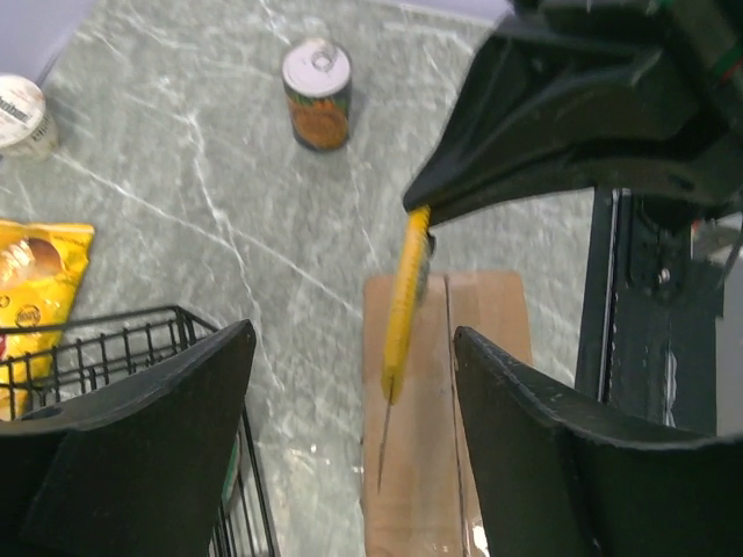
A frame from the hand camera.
Question: Looking at this picture, how long is the tin can at column 316, row 69?
Answer: 11.9cm

Question: Estimate depth: the tin can at column 316, row 69.
Answer: 46.6cm

Question: Can you estimate how wide the tin can at column 316, row 69 actually is?
Answer: 6.6cm

